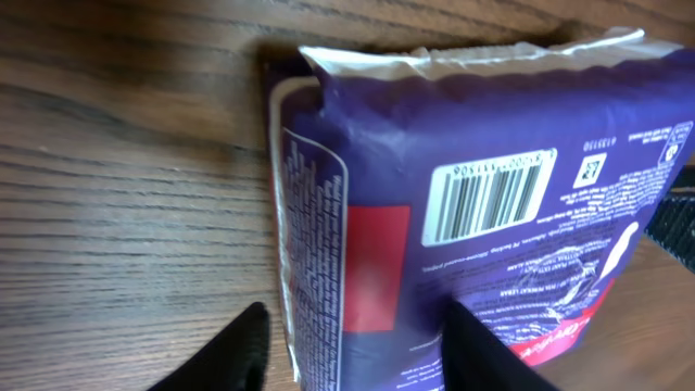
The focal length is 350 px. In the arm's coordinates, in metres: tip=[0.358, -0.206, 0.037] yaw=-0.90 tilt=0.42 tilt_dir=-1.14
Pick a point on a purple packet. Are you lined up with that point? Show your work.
Purple packet: pixel (479, 163)
Spot straight below the gripper: (345, 321)
Gap right in the image ≈ 0.030 m
Gap up in the image ≈ 0.045 m
Image right, in the arm's axes = (cos(yaw), sin(yaw)) = (cos(-0.90), sin(-0.90)) = (0.622, -0.783)
Image up, in the arm's axes = (-sin(yaw), cos(yaw)) = (0.783, 0.622)
Move = gap right × image right + gap up × image up = 0.030 × (0.622, -0.783) + 0.045 × (0.783, 0.622) = (0.054, 0.004) m
New position = tip + move = (0.358, -0.206) + (0.054, 0.004) = (0.412, -0.202) m
Distance to move = √(0.054² + 0.004²) = 0.054 m
Lined up (within 0.02 m)? 0.054 ≥ 0.02, so no
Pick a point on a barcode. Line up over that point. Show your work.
Barcode: pixel (485, 191)
Spot straight below the gripper: (345, 321)
Gap right in the image ≈ 0.033 m
Gap up in the image ≈ 0.038 m
Image right, in the arm's axes = (cos(yaw), sin(yaw)) = (cos(-0.90), sin(-0.90)) = (0.622, -0.783)
Image up, in the arm's axes = (-sin(yaw), cos(yaw)) = (0.783, 0.622)
Move = gap right × image right + gap up × image up = 0.033 × (0.622, -0.783) + 0.038 × (0.783, 0.622) = (0.050, -0.002) m
New position = tip + move = (0.358, -0.206) + (0.050, -0.002) = (0.408, -0.208) m
Distance to move = √(0.050² + (-0.002)²) = 0.050 m
Lined up before moving (within 0.02 m)? 0.050 ≥ 0.02, so no
